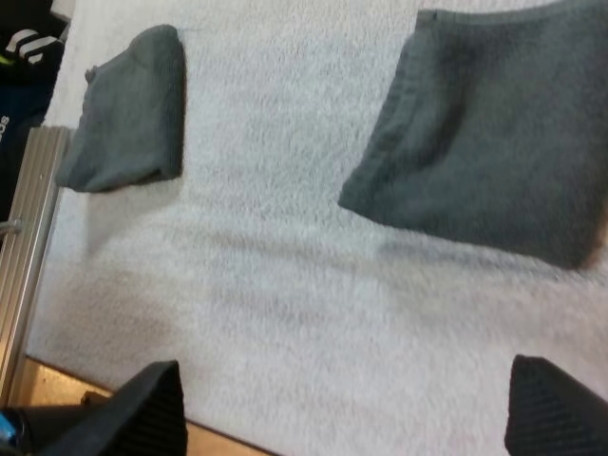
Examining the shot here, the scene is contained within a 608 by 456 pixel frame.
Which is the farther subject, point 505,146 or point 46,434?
point 46,434

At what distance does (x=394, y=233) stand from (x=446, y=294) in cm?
5.5

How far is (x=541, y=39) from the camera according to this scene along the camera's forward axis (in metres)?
0.340

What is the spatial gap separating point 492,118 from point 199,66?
0.995 ft

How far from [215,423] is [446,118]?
28.2 cm

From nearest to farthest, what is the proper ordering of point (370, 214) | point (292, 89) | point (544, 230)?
1. point (544, 230)
2. point (370, 214)
3. point (292, 89)

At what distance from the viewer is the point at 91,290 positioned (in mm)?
584

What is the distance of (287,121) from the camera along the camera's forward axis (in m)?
0.461

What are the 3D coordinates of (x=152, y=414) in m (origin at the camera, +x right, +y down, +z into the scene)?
(-0.026, 0.029, 0.095)

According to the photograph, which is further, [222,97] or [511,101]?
[222,97]

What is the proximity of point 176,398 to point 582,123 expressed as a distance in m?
0.286

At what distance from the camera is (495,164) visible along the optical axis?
34.3 cm

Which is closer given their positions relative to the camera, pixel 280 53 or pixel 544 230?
pixel 544 230

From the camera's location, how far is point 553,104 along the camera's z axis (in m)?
0.329

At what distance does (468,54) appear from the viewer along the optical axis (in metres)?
0.368

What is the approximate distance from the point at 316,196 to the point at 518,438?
330mm

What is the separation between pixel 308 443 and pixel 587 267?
21.0 cm

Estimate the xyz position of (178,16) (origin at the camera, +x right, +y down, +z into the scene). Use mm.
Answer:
(-133, -221, 583)

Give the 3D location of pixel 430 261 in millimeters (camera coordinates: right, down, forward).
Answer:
(74, 15, 359)

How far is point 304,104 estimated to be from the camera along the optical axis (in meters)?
0.452

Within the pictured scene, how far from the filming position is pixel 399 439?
350 millimetres

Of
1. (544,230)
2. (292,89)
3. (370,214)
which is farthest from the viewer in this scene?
(292,89)

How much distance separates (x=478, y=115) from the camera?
35.5cm
